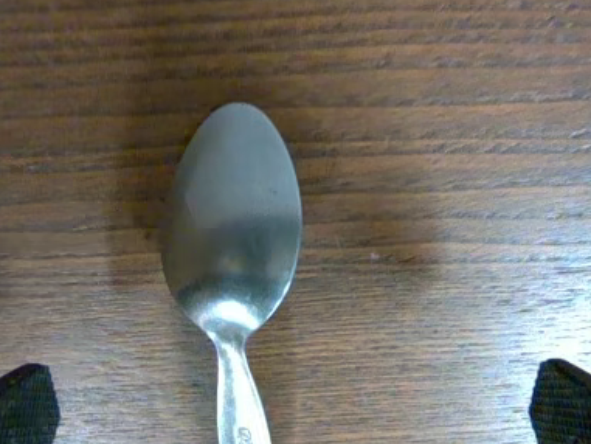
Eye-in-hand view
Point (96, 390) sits 12.2 cm from the camera.
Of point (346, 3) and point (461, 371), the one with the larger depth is point (461, 371).
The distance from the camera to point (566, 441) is 8.5 cm.
